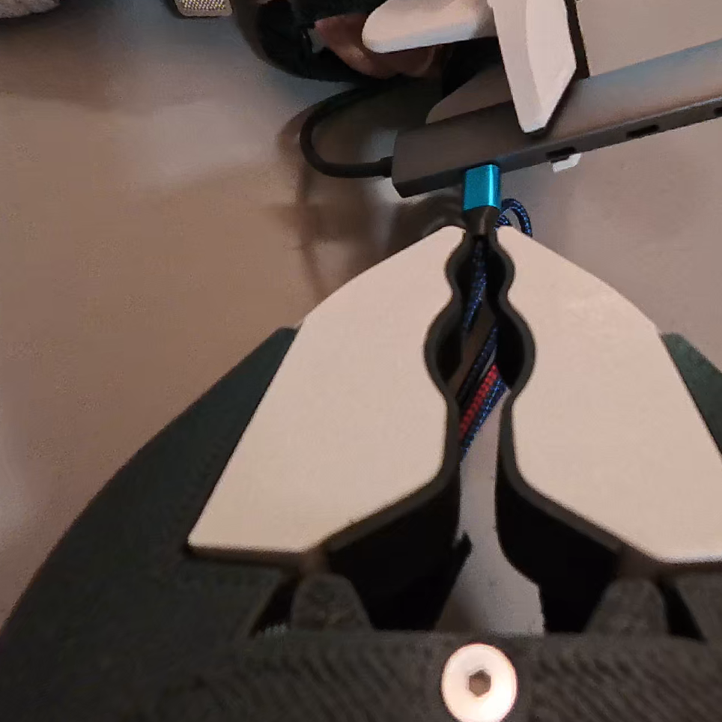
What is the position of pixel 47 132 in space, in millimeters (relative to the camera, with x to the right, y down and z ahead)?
(-108, -84, 231)

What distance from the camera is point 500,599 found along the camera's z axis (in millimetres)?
163

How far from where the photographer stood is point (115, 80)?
0.798 ft

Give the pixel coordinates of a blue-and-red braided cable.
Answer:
[479,374]

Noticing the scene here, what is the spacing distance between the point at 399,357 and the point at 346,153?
0.517 feet

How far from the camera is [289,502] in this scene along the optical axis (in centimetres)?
7.6

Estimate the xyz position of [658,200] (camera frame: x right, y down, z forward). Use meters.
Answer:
(0.120, -0.065, 0.218)

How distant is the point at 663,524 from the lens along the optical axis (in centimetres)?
6.6

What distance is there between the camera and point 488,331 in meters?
0.194

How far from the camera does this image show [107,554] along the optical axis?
7.4 centimetres

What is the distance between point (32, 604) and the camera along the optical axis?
2.80 inches

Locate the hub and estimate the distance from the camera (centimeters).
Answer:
[697, 86], 12.1 centimeters

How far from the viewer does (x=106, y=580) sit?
7.2 centimetres
